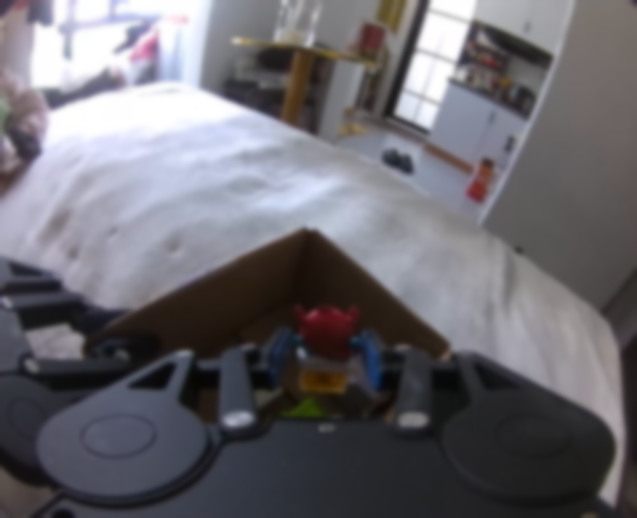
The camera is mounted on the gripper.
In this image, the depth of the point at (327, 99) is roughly 1.53 m.
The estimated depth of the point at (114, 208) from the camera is 0.34 m.
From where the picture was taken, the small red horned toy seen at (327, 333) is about 0.12 m away.
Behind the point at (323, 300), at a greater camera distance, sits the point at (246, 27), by 0.94 m.
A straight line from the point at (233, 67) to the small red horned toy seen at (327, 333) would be 1.70 m long.
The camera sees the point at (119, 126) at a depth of 0.56 m.
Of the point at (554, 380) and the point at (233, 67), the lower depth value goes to the point at (554, 380).
